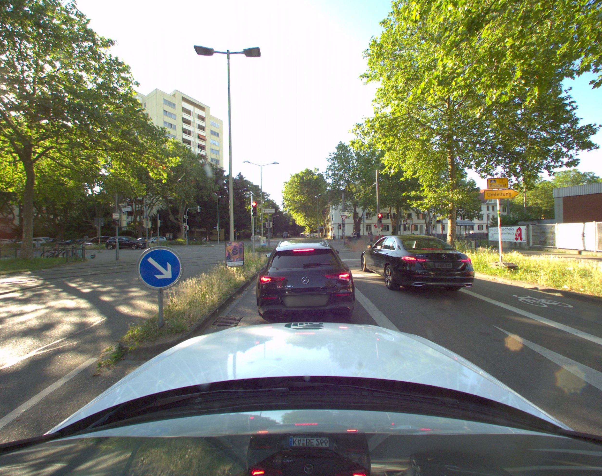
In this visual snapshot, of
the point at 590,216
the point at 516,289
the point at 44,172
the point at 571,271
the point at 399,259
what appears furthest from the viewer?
the point at 590,216

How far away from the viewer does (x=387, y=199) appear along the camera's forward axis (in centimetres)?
3179

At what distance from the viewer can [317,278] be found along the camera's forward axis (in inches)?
145

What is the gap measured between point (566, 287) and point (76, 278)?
16175 millimetres

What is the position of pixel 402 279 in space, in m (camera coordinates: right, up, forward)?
(2.43, -0.97, 5.64)

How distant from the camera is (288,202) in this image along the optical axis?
218ft

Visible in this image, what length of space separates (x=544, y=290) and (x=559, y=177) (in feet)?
364

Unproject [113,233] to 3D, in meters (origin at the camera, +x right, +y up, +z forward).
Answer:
(-50.22, 1.29, 62.82)

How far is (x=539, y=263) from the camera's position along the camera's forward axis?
853cm

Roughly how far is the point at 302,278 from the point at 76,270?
13.6 m

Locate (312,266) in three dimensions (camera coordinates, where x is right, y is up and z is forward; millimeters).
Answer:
(179, -457, 3788)

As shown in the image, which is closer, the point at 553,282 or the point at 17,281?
the point at 553,282

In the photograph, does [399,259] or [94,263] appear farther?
[94,263]

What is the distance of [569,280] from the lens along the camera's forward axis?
6371 millimetres

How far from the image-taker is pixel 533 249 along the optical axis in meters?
17.0

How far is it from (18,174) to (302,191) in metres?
56.4

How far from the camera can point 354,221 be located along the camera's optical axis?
46.7 m

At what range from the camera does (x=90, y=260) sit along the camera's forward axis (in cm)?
1619

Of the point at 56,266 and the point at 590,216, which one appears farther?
the point at 590,216

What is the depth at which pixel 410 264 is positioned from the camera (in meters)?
5.42

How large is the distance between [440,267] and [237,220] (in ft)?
185

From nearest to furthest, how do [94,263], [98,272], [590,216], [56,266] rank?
[98,272] < [56,266] < [94,263] < [590,216]

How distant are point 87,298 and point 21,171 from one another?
58.8 feet
